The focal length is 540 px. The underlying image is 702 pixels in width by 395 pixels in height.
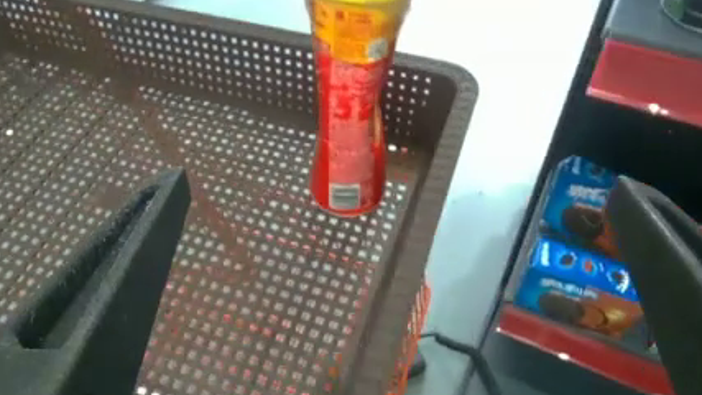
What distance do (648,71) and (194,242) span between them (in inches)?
14.37

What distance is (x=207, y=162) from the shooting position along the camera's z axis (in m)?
0.492

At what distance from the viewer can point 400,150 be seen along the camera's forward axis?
0.495 m

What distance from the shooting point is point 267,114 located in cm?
52.5

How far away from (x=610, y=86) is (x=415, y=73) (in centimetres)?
15.1

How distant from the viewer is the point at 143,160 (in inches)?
19.41

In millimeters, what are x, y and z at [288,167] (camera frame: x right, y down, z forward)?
(-57, -27, 491)

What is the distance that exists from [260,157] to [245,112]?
0.193 feet

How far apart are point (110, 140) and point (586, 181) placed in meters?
0.609

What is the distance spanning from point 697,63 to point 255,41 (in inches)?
13.58

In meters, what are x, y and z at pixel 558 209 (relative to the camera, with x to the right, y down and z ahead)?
(0.294, 0.018, 0.760)

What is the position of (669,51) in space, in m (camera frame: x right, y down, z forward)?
(0.218, -0.099, 0.368)

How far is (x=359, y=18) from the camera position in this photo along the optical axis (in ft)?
0.986

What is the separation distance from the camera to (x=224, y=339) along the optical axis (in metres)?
0.394

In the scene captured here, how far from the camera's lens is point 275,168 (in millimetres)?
489

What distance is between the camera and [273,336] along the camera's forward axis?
39.6cm

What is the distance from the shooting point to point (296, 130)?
516 millimetres
